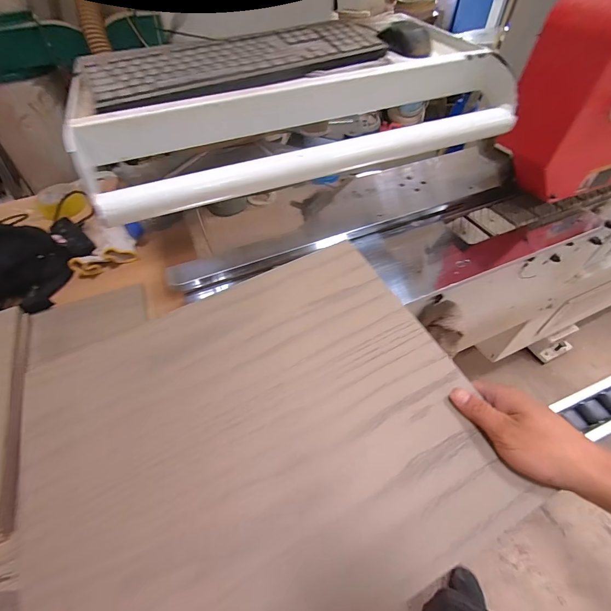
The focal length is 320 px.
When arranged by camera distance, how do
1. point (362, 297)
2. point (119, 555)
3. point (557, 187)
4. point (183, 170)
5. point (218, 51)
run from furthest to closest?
point (183, 170)
point (557, 187)
point (218, 51)
point (362, 297)
point (119, 555)

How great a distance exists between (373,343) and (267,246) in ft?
0.971

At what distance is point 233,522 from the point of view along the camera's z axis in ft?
0.935

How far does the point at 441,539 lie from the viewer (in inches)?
10.54

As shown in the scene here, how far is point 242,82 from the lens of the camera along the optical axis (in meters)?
0.452

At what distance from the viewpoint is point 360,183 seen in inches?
26.84

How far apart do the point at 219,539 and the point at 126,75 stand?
1.800 ft

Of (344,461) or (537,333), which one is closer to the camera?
(344,461)

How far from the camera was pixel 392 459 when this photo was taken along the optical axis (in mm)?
304

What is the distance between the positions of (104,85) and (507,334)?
4.561ft

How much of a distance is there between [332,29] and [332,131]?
0.400 meters

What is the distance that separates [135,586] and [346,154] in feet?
2.054

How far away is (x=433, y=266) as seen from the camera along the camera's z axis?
851mm

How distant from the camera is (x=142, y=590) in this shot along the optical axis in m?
0.260

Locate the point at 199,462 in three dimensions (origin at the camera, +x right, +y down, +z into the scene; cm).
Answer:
(-10.4, 15.4, 31.6)

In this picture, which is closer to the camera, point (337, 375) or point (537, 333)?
point (337, 375)

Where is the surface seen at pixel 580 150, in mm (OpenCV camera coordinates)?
(463, -261, 543)

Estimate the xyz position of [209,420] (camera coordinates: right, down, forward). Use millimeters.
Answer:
(-101, 121, 339)

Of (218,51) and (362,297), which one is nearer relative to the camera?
(362,297)

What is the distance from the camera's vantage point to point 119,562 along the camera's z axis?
27.1 centimetres

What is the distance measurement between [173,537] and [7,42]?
2.421 m

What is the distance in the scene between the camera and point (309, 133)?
0.885 meters

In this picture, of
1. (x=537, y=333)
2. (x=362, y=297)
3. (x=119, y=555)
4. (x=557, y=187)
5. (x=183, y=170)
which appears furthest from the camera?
(x=537, y=333)
